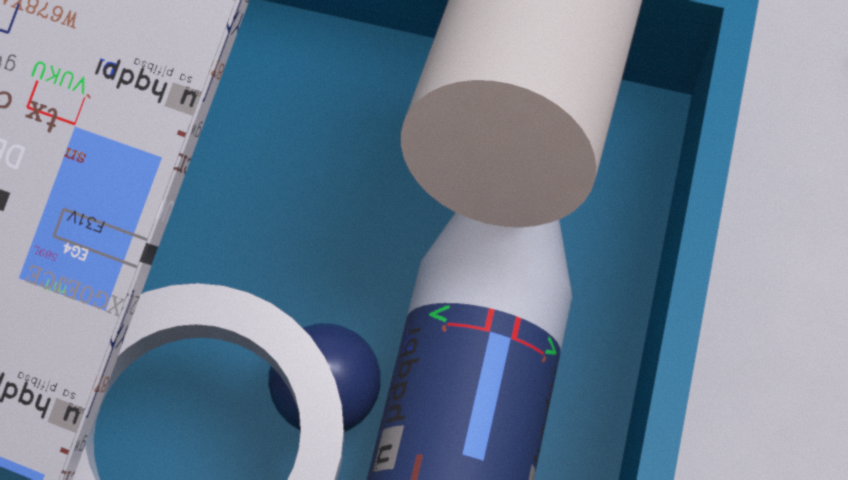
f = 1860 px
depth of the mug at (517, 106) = 61 cm
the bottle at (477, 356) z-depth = 67 cm
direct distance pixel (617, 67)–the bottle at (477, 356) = 12 cm
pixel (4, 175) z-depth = 65 cm
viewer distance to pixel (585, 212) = 76 cm
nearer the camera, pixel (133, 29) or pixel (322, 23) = pixel (133, 29)
